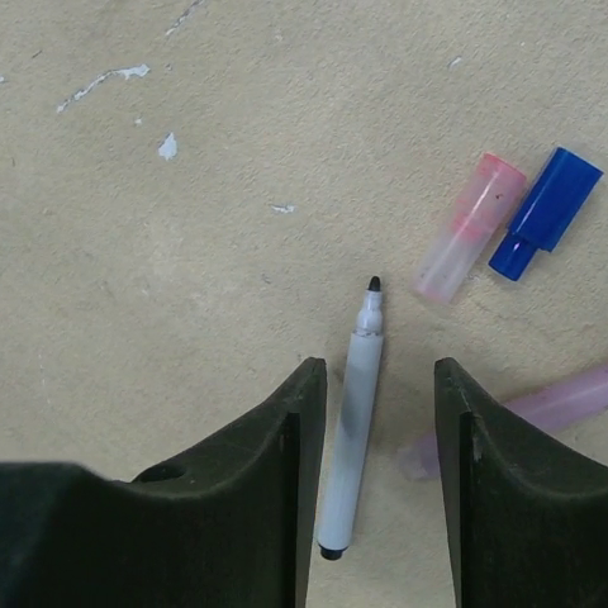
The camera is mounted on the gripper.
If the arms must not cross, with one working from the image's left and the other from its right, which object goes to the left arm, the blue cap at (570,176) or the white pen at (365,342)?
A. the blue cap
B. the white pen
B. the white pen
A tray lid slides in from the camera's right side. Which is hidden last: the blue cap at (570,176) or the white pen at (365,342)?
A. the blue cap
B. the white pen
B. the white pen
